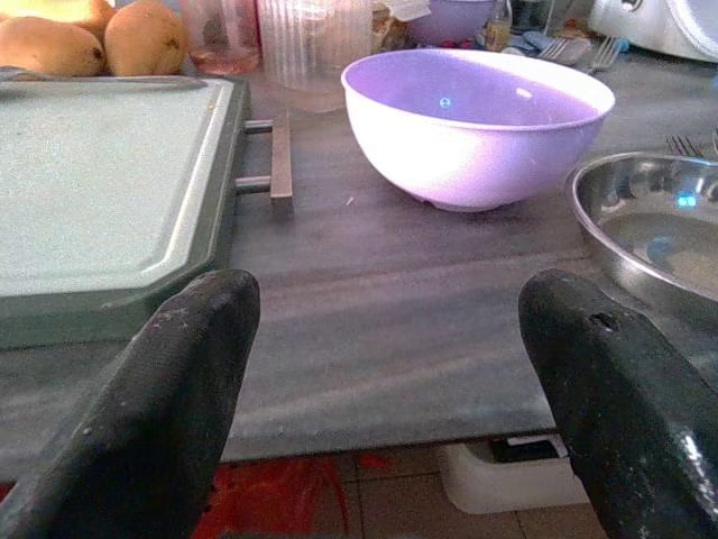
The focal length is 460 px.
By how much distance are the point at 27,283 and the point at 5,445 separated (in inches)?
2.21

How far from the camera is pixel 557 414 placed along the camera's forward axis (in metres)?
0.083

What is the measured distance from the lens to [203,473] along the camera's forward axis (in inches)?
2.76

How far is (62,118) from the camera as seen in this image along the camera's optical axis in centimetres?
30.6

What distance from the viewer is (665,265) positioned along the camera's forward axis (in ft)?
0.701

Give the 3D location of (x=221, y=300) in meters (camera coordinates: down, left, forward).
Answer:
(0.006, 0.025, 0.081)

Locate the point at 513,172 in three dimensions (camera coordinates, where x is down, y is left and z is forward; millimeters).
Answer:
(-44, -70, 211)

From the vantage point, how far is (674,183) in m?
0.254

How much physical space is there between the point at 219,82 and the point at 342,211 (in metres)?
0.206

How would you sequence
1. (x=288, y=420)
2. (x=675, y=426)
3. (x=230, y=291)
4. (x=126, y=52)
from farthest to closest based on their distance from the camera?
1. (x=126, y=52)
2. (x=288, y=420)
3. (x=230, y=291)
4. (x=675, y=426)

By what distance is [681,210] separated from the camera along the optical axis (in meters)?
0.248

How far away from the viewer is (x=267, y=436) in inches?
5.95

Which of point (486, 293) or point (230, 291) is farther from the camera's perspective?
point (486, 293)

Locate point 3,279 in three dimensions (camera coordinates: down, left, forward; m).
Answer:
(0.004, 0.133, 0.167)

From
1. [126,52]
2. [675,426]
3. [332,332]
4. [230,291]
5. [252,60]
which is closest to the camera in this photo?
[675,426]

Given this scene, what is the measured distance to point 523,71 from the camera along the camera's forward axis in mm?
285

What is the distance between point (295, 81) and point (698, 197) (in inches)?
11.50

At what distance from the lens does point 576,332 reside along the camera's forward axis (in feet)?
0.251

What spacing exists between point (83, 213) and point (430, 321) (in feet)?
0.538

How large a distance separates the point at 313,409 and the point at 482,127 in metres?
0.132

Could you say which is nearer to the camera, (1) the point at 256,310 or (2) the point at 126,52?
(1) the point at 256,310

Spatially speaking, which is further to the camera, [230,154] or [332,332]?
[230,154]

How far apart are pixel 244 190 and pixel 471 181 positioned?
0.123 m
